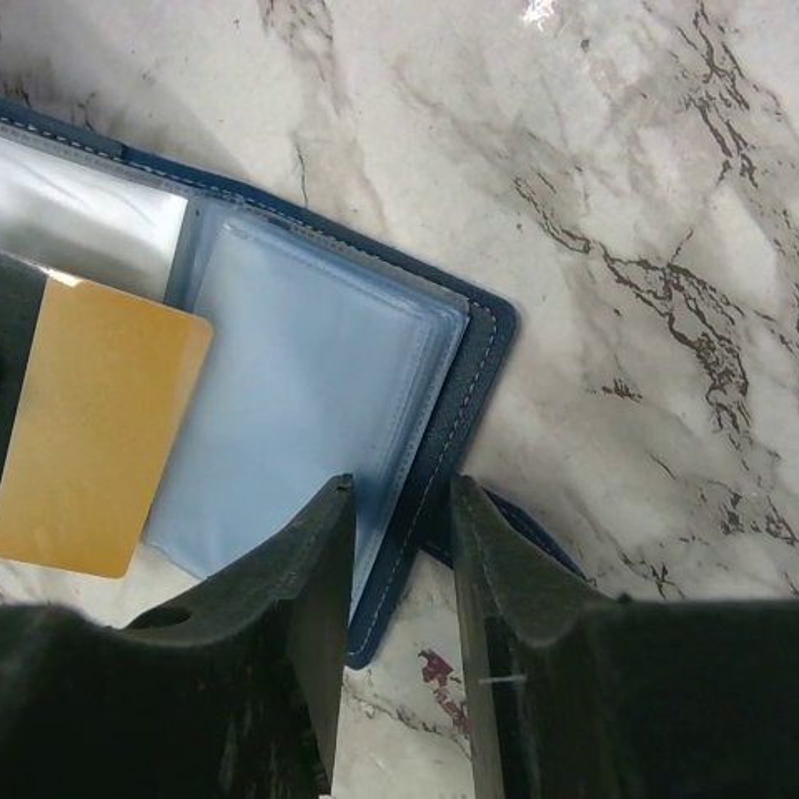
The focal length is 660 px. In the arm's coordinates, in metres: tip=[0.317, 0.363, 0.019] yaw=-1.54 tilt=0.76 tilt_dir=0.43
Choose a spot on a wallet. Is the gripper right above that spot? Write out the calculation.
Wallet: at (353, 362)
Where the gripper would land: (412, 486)
Offset right in the picture ≈ -0.012 m
Offset up in the picture ≈ 0.029 m
Picture right, in the arm's axes = (cos(yaw), sin(yaw)) = (cos(-1.54), sin(-1.54)) = (0.031, -1.000)
Picture up, in the arm's axes = (-sin(yaw), cos(yaw)) = (1.000, 0.031)
Move = offset right × picture right + offset up × picture up = -0.012 × (0.031, -1.000) + 0.029 × (1.000, 0.031) = (0.029, 0.013) m
New position = tip + move = (0.317, 0.363) + (0.029, 0.013) = (0.346, 0.376) m
Length of the move = √(0.029² + 0.013²) = 0.032 m
Lined up (within 0.02 m)? 0.032 ≥ 0.02, so no
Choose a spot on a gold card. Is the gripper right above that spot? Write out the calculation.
Gold card: at (47, 481)
Where the gripper would land: (412, 486)
Offset right in the picture ≈ -0.088 m
Offset up in the picture ≈ 0.000 m
Picture right, in the arm's axes = (cos(yaw), sin(yaw)) = (cos(-1.54), sin(-1.54)) = (0.031, -1.000)
Picture up, in the arm's axes = (-sin(yaw), cos(yaw)) = (1.000, 0.031)
Move = offset right × picture right + offset up × picture up = -0.088 × (0.031, -1.000) + 0.000 × (1.000, 0.031) = (-0.003, 0.088) m
New position = tip + move = (0.317, 0.363) + (-0.003, 0.088) = (0.314, 0.451) m
Length of the move = √((-0.003)² + 0.088²) = 0.088 m
Lined up (within 0.02 m)? 0.088 ≥ 0.02, so no
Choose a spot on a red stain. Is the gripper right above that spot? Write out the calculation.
Red stain: at (438, 669)
Where the gripper would land: (412, 486)
Offset right in the picture ≈ 0.002 m
Offset up in the picture ≈ -0.051 m
Picture right, in the arm's axes = (cos(yaw), sin(yaw)) = (cos(-1.54), sin(-1.54)) = (0.031, -1.000)
Picture up, in the arm's axes = (-sin(yaw), cos(yaw)) = (1.000, 0.031)
Move = offset right × picture right + offset up × picture up = 0.002 × (0.031, -1.000) + (-0.051) × (1.000, 0.031) = (-0.051, -0.004) m
New position = tip + move = (0.317, 0.363) + (-0.051, -0.004) = (0.266, 0.359) m
Length of the move = √((-0.051)² + (-0.004)²) = 0.051 m
Lined up (within 0.02 m)? 0.051 ≥ 0.02, so no
